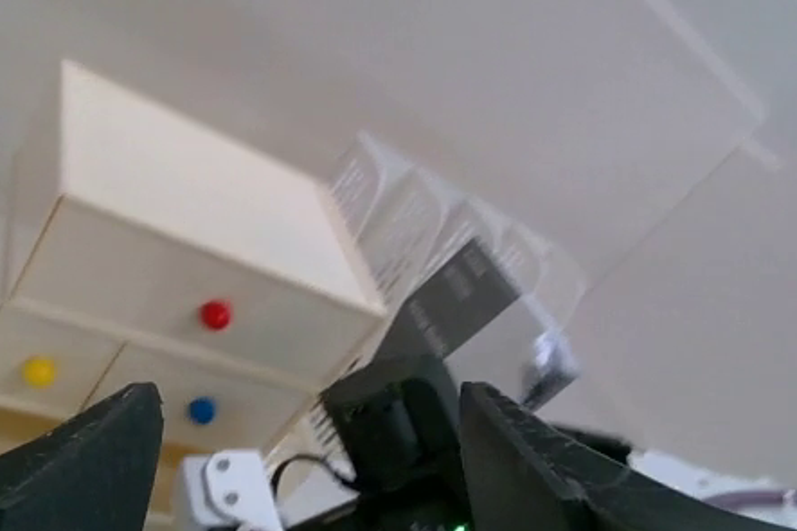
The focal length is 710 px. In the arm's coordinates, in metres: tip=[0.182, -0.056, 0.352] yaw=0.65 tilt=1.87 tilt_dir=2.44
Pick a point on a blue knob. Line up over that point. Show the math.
Blue knob: pixel (202, 409)
Where the gripper would land: below the image
Offset right in the image: about 0.051 m
Offset up in the image: about 0.267 m
Image right, in the arm's axes = (cos(yaw), sin(yaw)) = (cos(0.65), sin(0.65)) = (0.796, 0.605)
Image up, in the arm's axes = (-sin(yaw), cos(yaw)) = (-0.605, 0.796)
Move = offset right * image right + offset up * image up = 0.051 * (0.796, 0.605) + 0.267 * (-0.605, 0.796) = (-0.121, 0.243) m
Goal = tip + move = (0.182, -0.056) + (-0.121, 0.243) = (0.061, 0.187) m
Length of the move = sqrt((-0.121)^2 + 0.243^2) = 0.271 m
Lined up already (within 0.02 m)? 0.271 >= 0.02, so no
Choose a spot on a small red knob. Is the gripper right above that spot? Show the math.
Small red knob: pixel (216, 310)
Where the gripper would land: below the image
Offset right in the image: about 0.017 m
Offset up in the image: about 0.252 m
Image right, in the arm's axes = (cos(yaw), sin(yaw)) = (cos(0.65), sin(0.65)) = (0.796, 0.605)
Image up, in the arm's axes = (-sin(yaw), cos(yaw)) = (-0.605, 0.796)
Move = offset right * image right + offset up * image up = 0.017 * (0.796, 0.605) + 0.252 * (-0.605, 0.796) = (-0.139, 0.211) m
Goal = tip + move = (0.182, -0.056) + (-0.139, 0.211) = (0.043, 0.155) m
Length of the move = sqrt((-0.139)^2 + 0.211^2) = 0.253 m
Lined up (within 0.02 m)? 0.253 >= 0.02, so no
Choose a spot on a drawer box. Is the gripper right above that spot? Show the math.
Drawer box: pixel (252, 413)
Where the gripper would land: below the image
Offset right in the image: about 0.088 m
Offset up in the image: about 0.287 m
Image right, in the arm's axes = (cos(yaw), sin(yaw)) = (cos(0.65), sin(0.65)) = (0.796, 0.605)
Image up, in the arm's axes = (-sin(yaw), cos(yaw)) = (-0.605, 0.796)
Move = offset right * image right + offset up * image up = 0.088 * (0.796, 0.605) + 0.287 * (-0.605, 0.796) = (-0.104, 0.282) m
Goal = tip + move = (0.182, -0.056) + (-0.104, 0.282) = (0.078, 0.226) m
Length of the move = sqrt((-0.104)^2 + 0.282^2) = 0.301 m
Lined up (within 0.02 m)? 0.301 >= 0.02, so no
